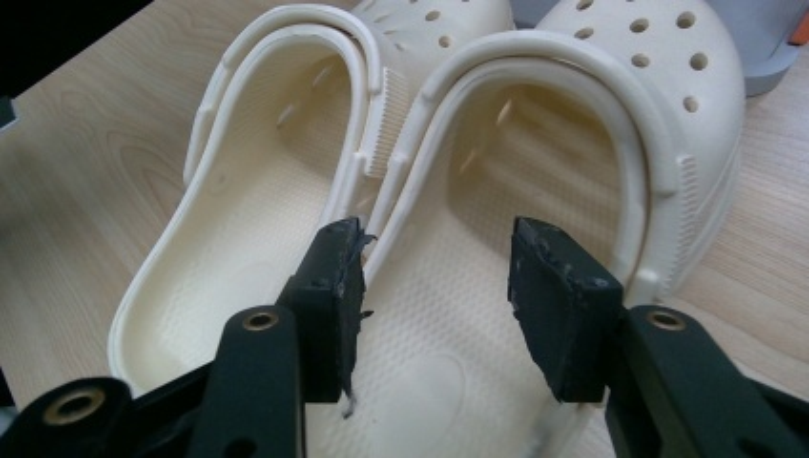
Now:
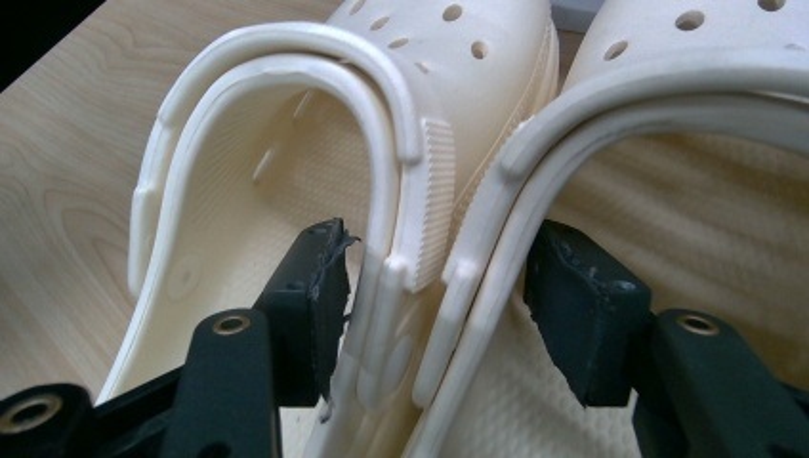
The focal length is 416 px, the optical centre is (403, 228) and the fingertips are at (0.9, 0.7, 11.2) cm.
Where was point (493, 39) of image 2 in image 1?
[456, 35]
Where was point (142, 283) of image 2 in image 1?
[191, 177]
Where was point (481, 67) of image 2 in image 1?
[443, 53]
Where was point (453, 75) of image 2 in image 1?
[421, 54]
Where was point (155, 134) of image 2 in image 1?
[218, 71]
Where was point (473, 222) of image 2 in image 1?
[406, 129]
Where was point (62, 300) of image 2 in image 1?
[115, 212]
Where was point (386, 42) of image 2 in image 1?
[381, 30]
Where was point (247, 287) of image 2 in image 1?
[262, 198]
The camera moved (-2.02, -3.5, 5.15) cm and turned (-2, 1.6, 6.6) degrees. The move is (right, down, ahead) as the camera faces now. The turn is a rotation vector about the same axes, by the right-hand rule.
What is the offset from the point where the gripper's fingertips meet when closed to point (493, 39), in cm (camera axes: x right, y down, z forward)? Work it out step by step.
In image 1: (456, 35)
Lens distortion: small
Corrected for the turn = (456, 35) rotated by (2, -1.6, -6.6) degrees = (421, 13)
Parallax in x = 421 - 493 = -72 px
Pixels from centre = 421 - 403 = 18 px
Depth = (focal length * move right - pixels from centre * move ahead) / parallax = (416 * (-2.02) - 18 * 5.15) / (-72) = (-840.32 - 92.7) / (-72) = -933.02 / (-72) = 13.0 cm
Right of the camera = (x - centre x) * depth / focal length = (493 - 403) * 13.0 / 416 = 2.8 cm
Down from the camera = (y - centre y) * depth / focal length = (39 - 228) * 13.0 / 416 = -5.9 cm
Offset = (right, down, depth) - fingertips = (2.8, -5.9, 13.0) - (0.9, 0.7, 11.2) = (1.9, -6.6, 1.8) cm
Between the fingers? no
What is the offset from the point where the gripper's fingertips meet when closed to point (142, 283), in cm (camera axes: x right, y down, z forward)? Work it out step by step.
In image 1: (191, 177)
Lens distortion: small
Corrected for the turn = (191, 177) rotated by (2, -1.6, -6.6) degrees = (170, 187)
Parallax in y = 187 - 283 = -96 px
Pixels from centre = 187 - 228 = -41 px
Depth = (focal length * move down - pixels from centre * move ahead) / parallax = (416 * (-3.5) - (-41) * 5.15) / (-96) = (-1456 - (-211.15)) / (-96) = -1244.85 / (-96) = 13.0 cm
Right of the camera = (x - centre x) * depth / focal length = (142 - 403) * 13.0 / 416 = -8.2 cm
Down from the camera = (y - centre y) * depth / focal length = (283 - 228) * 13.0 / 416 = 1.7 cm
Offset = (right, down, depth) - fingertips = (-8.2, 1.7, 13.0) - (0.9, 0.7, 11.2) = (-9.1, 1.0, 1.8) cm
Between the fingers? no
